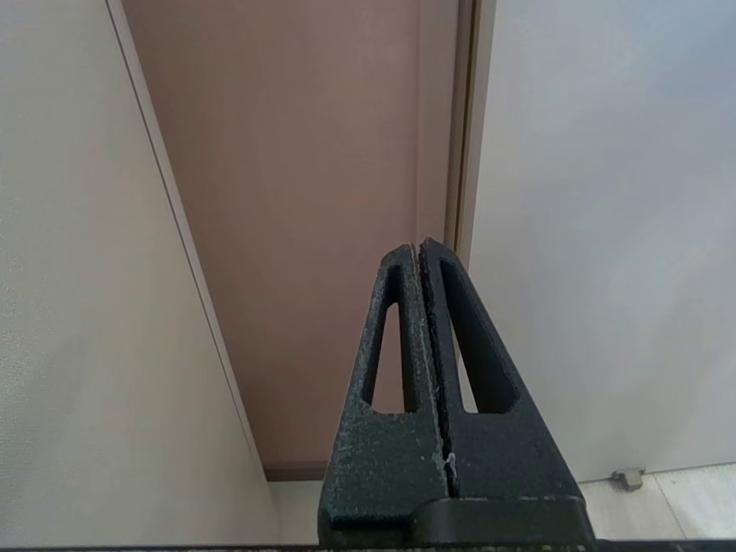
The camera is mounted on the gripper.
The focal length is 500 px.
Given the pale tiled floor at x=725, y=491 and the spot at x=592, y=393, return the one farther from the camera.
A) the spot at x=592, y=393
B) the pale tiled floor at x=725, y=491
B
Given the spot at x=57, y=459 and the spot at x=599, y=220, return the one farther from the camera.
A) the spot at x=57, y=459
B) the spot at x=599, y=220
B
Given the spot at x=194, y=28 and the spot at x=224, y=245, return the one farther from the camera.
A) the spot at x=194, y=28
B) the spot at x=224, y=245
B
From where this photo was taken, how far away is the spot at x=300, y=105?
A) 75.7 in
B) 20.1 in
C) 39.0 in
B
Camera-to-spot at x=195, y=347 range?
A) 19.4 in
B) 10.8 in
A
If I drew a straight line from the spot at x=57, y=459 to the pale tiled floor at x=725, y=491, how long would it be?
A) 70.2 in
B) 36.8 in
B
